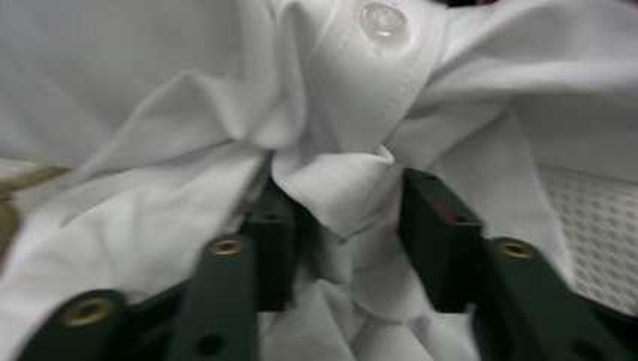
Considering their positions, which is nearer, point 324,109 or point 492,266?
point 492,266

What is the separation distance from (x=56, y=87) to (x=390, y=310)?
14.3cm

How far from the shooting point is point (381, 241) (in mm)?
119

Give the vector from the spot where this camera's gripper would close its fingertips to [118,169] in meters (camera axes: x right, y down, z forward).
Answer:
(-0.082, -0.012, 0.003)

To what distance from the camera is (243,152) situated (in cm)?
10.3

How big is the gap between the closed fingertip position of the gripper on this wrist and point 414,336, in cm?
5.5

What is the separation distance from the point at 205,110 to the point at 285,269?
5.9 cm

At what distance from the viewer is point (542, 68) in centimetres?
9.0

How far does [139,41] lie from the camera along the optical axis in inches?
4.08

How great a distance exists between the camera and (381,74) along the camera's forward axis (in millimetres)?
87

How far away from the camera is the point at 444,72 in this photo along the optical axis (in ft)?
0.300

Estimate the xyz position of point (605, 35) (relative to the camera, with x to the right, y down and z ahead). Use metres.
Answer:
(0.079, -0.040, 0.090)

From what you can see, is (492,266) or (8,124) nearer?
(492,266)

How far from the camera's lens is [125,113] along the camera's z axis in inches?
4.74

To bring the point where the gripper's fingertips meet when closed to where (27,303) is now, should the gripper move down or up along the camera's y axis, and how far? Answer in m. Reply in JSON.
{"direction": "down", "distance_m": 0.029}

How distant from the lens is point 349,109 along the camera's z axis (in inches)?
3.55

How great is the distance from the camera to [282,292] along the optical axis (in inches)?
3.15

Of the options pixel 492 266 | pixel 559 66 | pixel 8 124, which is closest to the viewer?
pixel 492 266

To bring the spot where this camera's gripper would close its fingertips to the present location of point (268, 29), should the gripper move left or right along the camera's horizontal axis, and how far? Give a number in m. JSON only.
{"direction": "left", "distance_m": 0.023}

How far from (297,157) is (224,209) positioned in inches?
1.05

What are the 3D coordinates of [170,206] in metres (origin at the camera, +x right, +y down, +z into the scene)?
(-0.046, 0.008, 0.101)

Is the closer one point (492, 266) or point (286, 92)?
point (492, 266)

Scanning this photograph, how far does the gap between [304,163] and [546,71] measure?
72 mm

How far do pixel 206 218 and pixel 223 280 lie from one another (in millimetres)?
40

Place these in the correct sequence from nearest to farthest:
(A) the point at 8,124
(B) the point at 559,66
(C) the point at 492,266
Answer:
(C) the point at 492,266, (B) the point at 559,66, (A) the point at 8,124

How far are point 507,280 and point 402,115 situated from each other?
0.048m

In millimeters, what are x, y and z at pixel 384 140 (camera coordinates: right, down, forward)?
(18, -11, 92)
